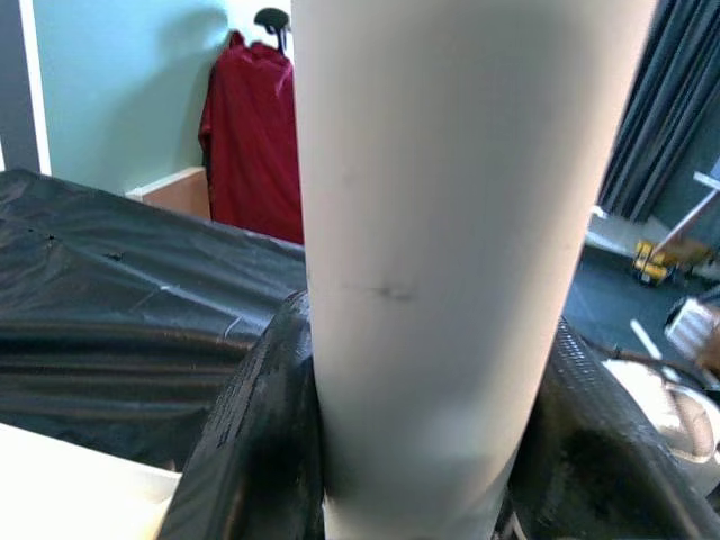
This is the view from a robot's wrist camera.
Which is the more distant of the white table leg seen at column 449, row 246 and point column 142, row 303?
point column 142, row 303
Which is the more distant of point column 381, row 424 and point column 89, row 469?
point column 89, row 469
Which is the more distant of point column 28, row 300 and point column 37, row 230?
point column 37, row 230
Guess how far point column 489, row 53 is from the lens. I need it in mm. Roughly is fine. Digits only.
47
Tell me how far it is between the white table leg seen at column 449, row 246 and point column 381, row 424. I need it in mm. Roughly is fine. Digits only.
25
Say the depth of point column 322, row 342. I need it in mm. Roughly is fine. Digits only.
60
How far apart are point column 28, row 300 and point column 322, row 342 in real space, point to point, in mm? Roughly is fine. Digits only.
557
